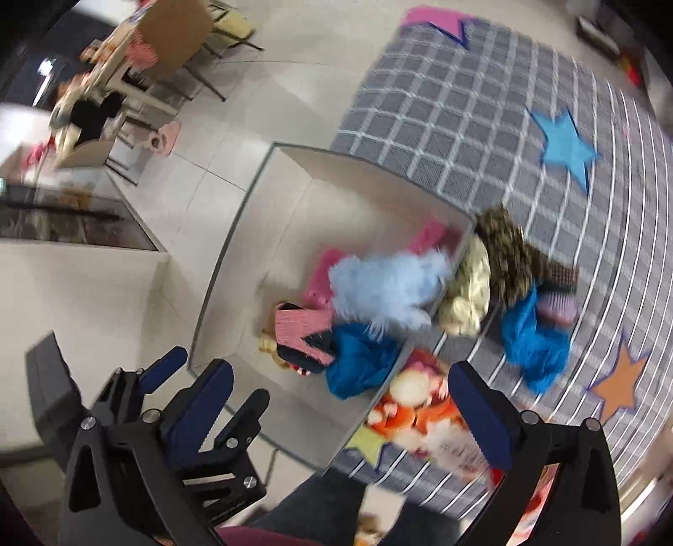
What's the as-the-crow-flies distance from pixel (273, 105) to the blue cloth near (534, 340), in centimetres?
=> approximately 131.0 centimetres
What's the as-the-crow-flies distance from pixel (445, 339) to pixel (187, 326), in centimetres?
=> approximately 130.1 centimetres
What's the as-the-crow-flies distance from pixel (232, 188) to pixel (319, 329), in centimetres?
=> approximately 105.2 centimetres
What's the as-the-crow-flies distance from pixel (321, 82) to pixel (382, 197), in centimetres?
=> approximately 105.2 centimetres
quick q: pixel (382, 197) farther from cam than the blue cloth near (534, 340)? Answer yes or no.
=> yes
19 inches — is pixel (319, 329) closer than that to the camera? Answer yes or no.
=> yes
